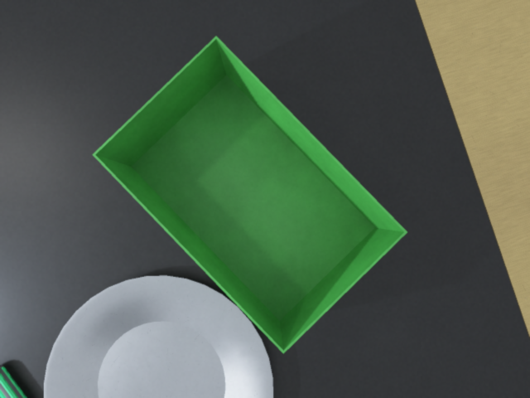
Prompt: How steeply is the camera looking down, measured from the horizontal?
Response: 88 degrees

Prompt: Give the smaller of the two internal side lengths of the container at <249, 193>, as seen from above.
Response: 14 cm

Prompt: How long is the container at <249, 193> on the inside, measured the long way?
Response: 22 cm

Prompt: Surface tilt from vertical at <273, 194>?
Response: 90 degrees

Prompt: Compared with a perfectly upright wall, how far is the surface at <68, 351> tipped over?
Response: 75 degrees

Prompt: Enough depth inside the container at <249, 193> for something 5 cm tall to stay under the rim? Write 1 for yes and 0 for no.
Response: 1

